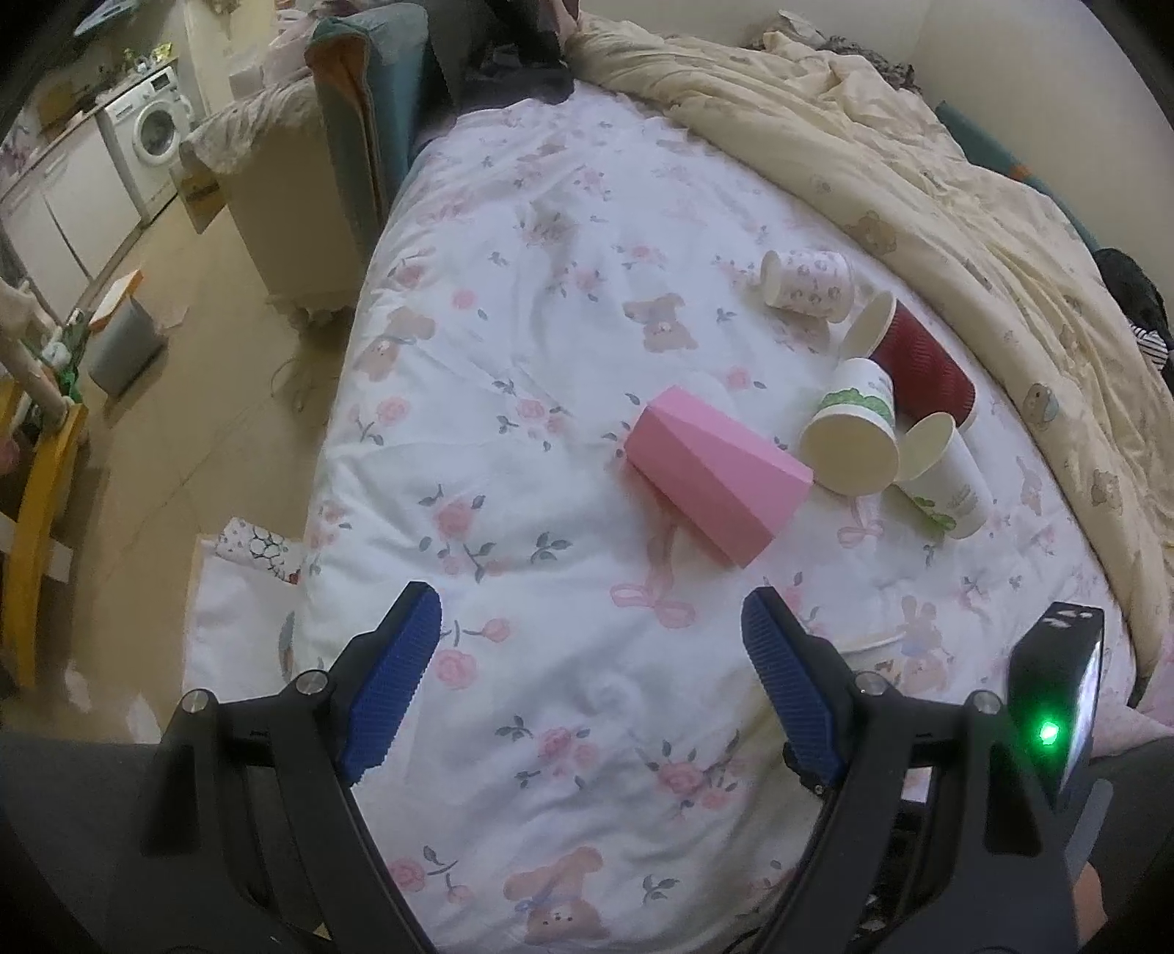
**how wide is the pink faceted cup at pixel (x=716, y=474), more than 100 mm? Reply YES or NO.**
NO

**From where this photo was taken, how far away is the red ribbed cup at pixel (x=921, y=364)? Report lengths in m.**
0.278 m

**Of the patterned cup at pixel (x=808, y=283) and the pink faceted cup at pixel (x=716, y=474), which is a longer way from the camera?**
the patterned cup

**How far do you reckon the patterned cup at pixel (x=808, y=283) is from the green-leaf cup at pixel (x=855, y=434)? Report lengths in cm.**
15.9 cm

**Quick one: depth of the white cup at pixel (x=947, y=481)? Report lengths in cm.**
23.9 cm

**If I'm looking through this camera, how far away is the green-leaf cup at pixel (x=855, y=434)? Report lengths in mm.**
240 mm

